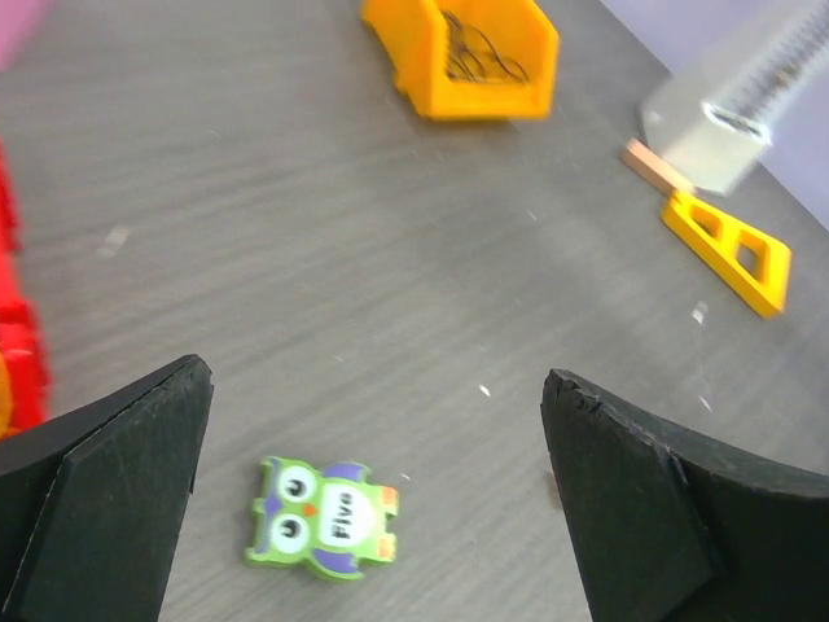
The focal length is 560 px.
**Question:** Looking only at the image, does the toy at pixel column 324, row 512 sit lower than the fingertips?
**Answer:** yes

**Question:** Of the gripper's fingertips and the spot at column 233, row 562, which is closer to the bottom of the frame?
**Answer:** the spot at column 233, row 562

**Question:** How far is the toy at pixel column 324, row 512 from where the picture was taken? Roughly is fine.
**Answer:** 265 millimetres

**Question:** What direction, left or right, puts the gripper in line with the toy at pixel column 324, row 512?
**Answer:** left

